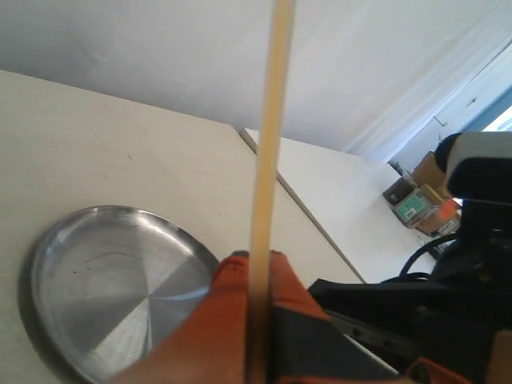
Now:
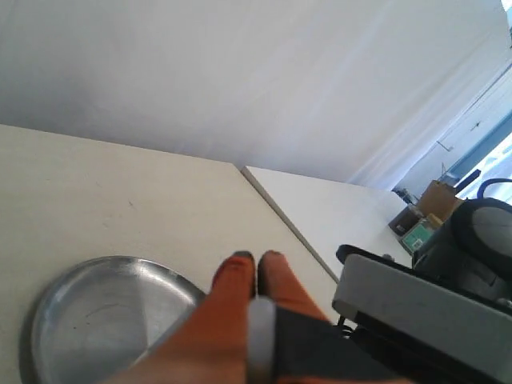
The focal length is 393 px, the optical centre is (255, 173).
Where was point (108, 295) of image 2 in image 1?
[108, 243]
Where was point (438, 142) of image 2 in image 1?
[433, 116]
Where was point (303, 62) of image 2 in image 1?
[308, 21]
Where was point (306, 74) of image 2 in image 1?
[309, 34]
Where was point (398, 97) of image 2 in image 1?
[400, 65]
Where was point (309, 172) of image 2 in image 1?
[306, 139]
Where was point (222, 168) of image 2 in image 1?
[221, 129]
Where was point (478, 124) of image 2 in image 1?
[474, 100]
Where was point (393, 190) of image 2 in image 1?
[388, 162]
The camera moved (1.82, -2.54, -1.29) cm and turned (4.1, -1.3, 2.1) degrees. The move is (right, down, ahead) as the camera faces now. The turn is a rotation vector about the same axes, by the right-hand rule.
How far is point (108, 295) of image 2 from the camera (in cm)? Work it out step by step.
Match in image 1: (108, 243)
Lens distortion: small
Corrected for the turn = (108, 243) rotated by (-4.1, 1.3, -2.1) degrees = (119, 277)
Parallax in y = 277 - 295 = -18 px
Pixels from centre = 277 - 173 = 104 px
Depth = (focal length * move down - pixels from centre * move ahead) / parallax = (393 * (-2.54) - 104 * (-1.29)) / (-18) = (-998.22 - (-134.16)) / (-18) = -864.06 / (-18) = 48.0 cm
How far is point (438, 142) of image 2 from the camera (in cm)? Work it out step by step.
Match in image 1: (433, 116)
Lens distortion: small
Corrected for the turn = (433, 116) rotated by (-4.1, 1.3, -2.1) degrees = (441, 137)
Parallax in y = 137 - 142 = -5 px, too small to triangulate
Depth by eye ≈ 205.7 cm
